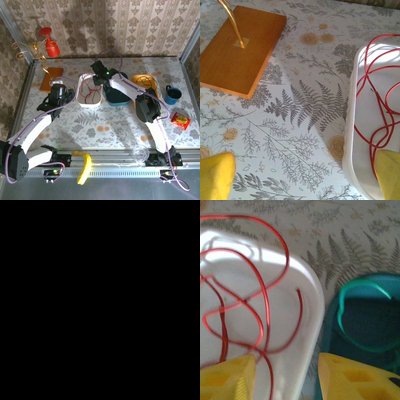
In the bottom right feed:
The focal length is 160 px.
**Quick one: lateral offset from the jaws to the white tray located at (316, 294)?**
Should be 0.026 metres to the right.

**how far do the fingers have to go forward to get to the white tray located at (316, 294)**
Around 0.057 metres to go.

